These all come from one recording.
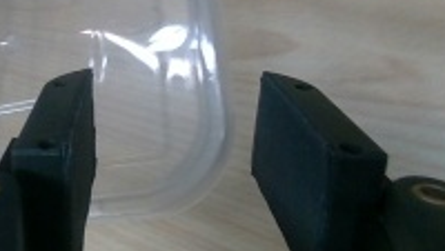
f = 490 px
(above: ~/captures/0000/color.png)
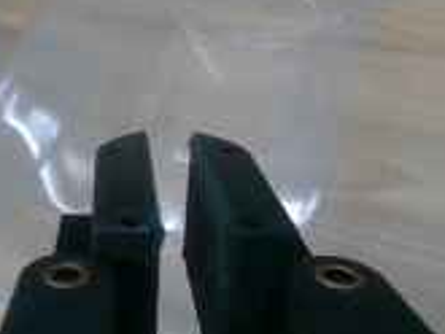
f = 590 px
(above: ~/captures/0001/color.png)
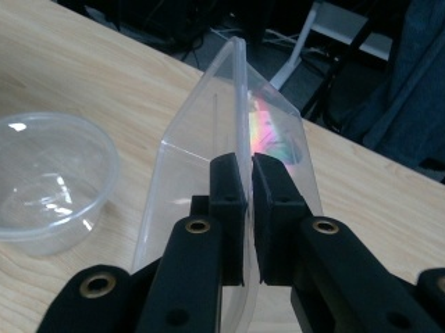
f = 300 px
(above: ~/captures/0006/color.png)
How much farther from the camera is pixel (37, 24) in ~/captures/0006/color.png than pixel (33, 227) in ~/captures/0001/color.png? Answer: 22.4 cm
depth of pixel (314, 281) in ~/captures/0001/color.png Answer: approximately 7.4 cm
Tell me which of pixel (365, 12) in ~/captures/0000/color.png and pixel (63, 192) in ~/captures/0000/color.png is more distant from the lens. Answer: pixel (365, 12) in ~/captures/0000/color.png
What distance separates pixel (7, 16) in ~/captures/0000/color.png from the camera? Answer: approximately 20.5 cm
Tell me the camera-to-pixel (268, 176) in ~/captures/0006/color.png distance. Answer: approximately 9.1 cm
